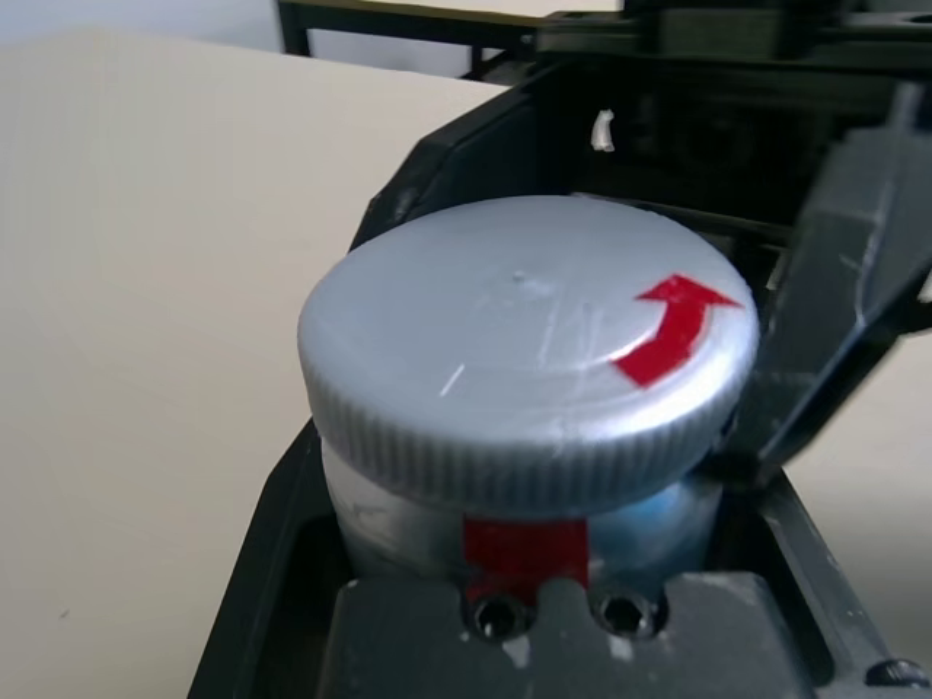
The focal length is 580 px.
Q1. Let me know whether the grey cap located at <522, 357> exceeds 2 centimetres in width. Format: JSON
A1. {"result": true}

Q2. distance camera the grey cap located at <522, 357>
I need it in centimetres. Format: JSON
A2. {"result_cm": 6.5}

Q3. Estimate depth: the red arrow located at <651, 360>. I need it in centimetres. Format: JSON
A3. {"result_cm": 6.4}

